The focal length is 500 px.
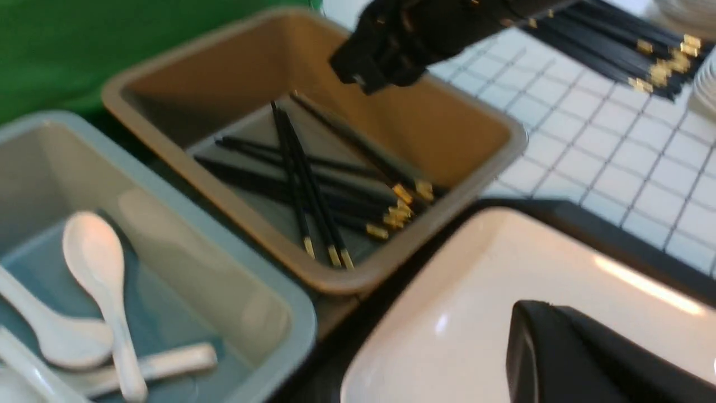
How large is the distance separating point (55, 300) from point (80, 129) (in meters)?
0.13

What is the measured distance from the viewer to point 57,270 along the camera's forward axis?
402mm

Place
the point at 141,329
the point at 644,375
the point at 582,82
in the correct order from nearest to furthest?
the point at 644,375
the point at 141,329
the point at 582,82

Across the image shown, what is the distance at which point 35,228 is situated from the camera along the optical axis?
16.49 inches

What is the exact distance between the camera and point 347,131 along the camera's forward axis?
20.54 inches

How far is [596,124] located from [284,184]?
13.43 inches

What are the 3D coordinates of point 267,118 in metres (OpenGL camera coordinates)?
(-0.098, 0.094, -0.534)

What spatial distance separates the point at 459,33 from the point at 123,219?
28.5cm

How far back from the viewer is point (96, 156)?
1.226ft

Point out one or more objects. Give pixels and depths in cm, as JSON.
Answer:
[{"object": "blue tub", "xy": [165, 189], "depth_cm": 34.6}]

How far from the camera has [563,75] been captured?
602 millimetres

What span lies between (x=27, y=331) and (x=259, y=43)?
321 millimetres

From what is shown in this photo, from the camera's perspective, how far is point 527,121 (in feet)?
1.80

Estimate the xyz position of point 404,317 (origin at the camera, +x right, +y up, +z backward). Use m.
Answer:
(0.033, -0.081, -0.373)

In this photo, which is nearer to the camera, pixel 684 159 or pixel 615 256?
pixel 615 256

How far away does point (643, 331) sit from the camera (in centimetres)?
37.7

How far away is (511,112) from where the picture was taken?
1.829 ft

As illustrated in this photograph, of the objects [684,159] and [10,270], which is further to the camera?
[684,159]
